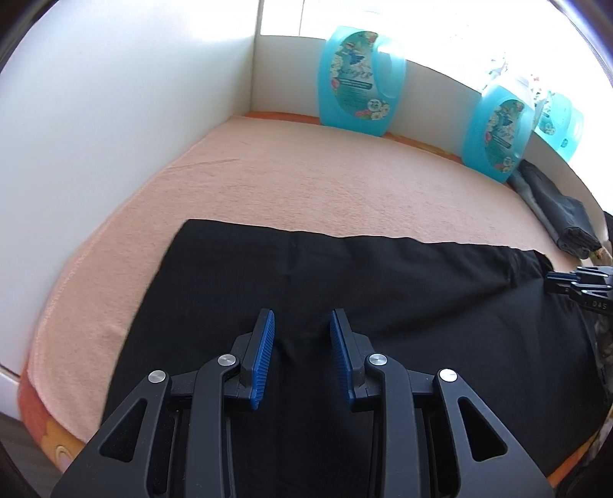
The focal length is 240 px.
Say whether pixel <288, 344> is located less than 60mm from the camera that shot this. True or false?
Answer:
false
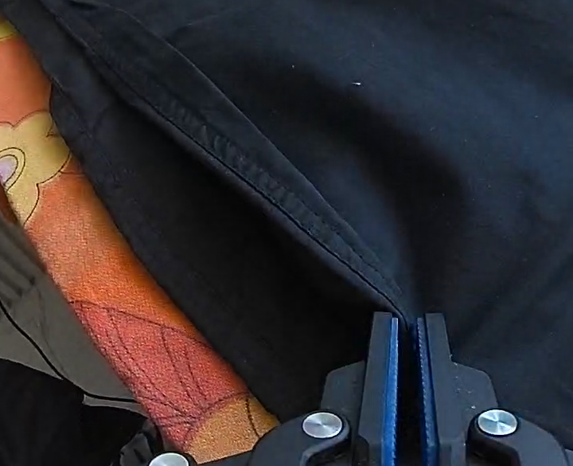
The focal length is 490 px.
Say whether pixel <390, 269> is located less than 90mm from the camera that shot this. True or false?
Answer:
false
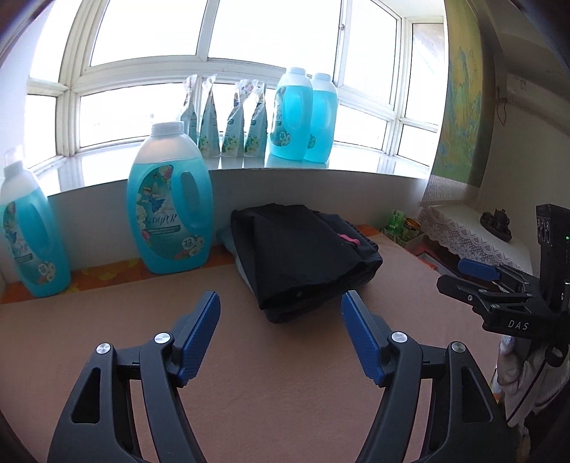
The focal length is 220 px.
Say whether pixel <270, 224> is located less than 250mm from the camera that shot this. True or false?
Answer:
false
